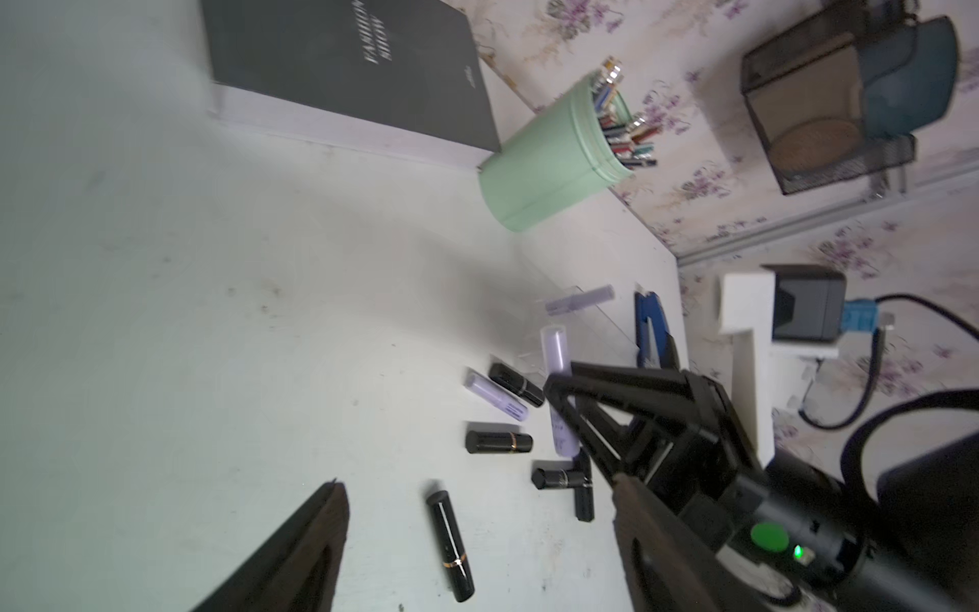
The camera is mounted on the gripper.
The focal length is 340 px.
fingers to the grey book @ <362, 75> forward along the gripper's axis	0.28m
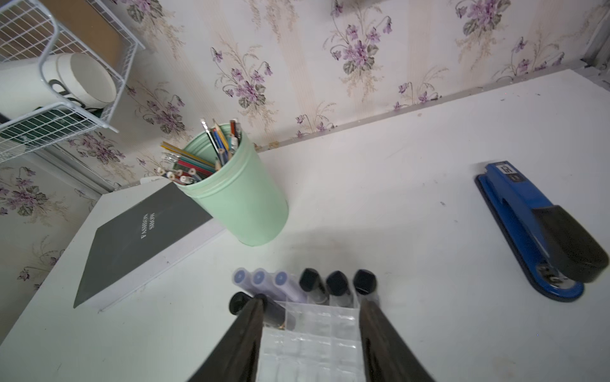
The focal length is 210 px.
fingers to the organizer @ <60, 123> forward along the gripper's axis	0.23m
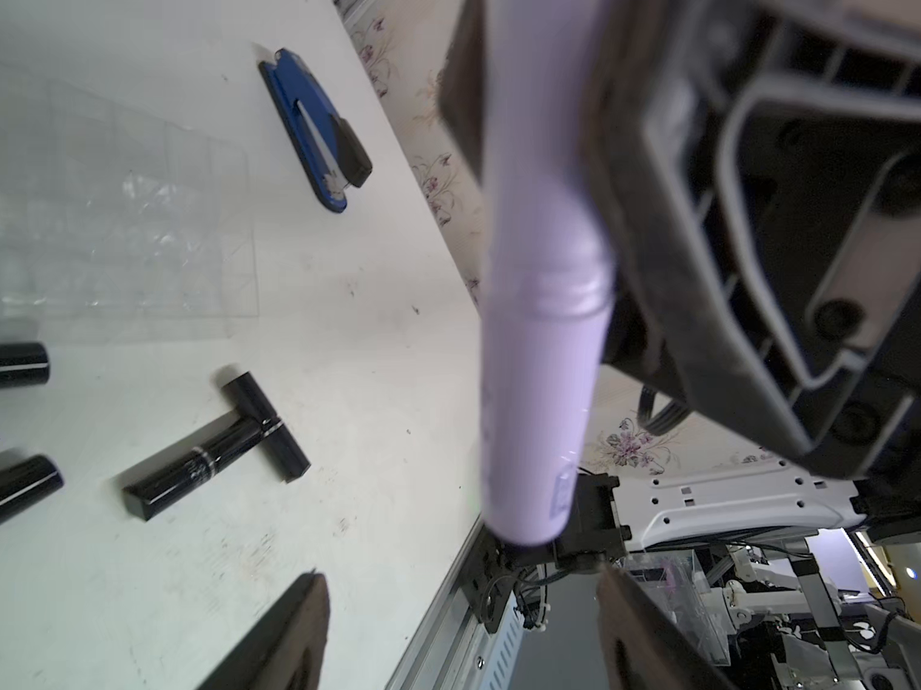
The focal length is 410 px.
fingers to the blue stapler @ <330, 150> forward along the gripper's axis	0.40m
